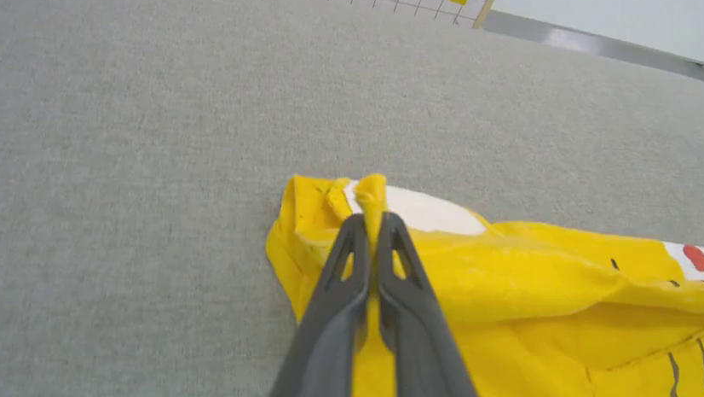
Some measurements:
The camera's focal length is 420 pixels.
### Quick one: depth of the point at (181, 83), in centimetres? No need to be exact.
about 26 centimetres

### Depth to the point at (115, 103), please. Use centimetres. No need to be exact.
about 24 centimetres

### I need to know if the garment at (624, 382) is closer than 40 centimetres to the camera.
yes

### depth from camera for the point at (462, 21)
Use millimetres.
about 959 millimetres

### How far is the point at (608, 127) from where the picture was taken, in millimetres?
about 365 millimetres

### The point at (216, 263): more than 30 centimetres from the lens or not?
no

